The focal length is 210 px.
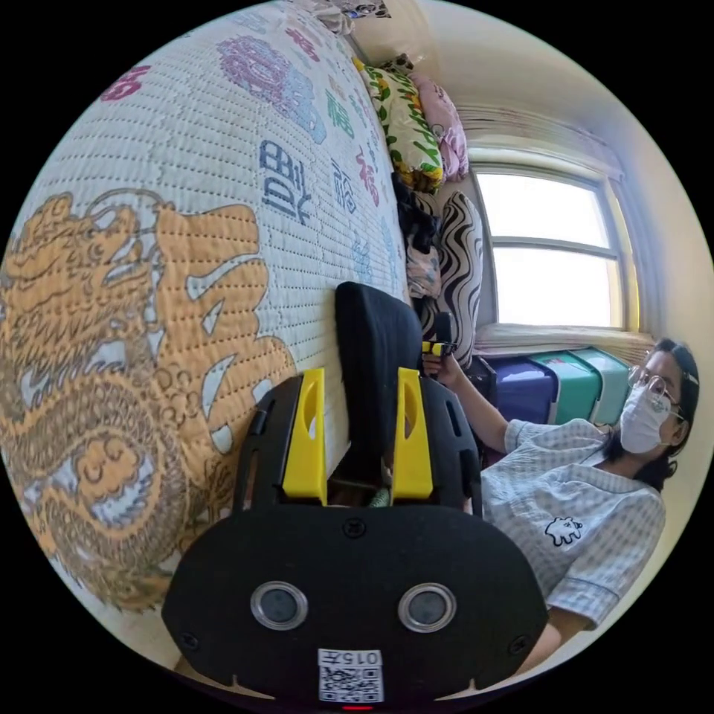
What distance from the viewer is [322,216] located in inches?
7.95

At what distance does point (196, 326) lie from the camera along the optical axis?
0.298ft

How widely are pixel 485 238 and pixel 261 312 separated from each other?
6.507 feet

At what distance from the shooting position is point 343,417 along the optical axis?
0.26m

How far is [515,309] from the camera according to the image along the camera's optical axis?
1.61 meters

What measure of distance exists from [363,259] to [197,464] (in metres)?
0.35

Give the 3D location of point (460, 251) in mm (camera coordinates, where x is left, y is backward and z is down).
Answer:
(-570, -1014, -648)

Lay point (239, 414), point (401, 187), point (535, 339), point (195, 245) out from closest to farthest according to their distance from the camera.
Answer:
1. point (195, 245)
2. point (239, 414)
3. point (401, 187)
4. point (535, 339)

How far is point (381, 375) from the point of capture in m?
0.27

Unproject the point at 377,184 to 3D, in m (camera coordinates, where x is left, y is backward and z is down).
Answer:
(-0.046, -0.436, -0.480)

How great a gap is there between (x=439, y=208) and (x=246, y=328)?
1.68 m

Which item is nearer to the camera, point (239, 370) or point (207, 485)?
point (207, 485)

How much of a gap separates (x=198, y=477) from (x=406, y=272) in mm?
964

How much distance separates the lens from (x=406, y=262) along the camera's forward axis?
895 millimetres

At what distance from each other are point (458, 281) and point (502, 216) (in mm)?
1392

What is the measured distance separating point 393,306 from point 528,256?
7.124 feet

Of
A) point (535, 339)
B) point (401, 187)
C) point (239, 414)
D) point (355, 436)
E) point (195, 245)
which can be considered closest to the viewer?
point (195, 245)

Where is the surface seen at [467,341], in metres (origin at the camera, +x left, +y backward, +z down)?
(-0.575, -1.034, -0.122)

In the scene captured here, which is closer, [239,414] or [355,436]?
[239,414]

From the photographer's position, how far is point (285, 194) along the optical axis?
0.468 ft

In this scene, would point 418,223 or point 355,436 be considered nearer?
point 355,436

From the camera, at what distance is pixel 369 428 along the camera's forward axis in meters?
0.27

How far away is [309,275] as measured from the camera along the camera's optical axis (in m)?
0.19
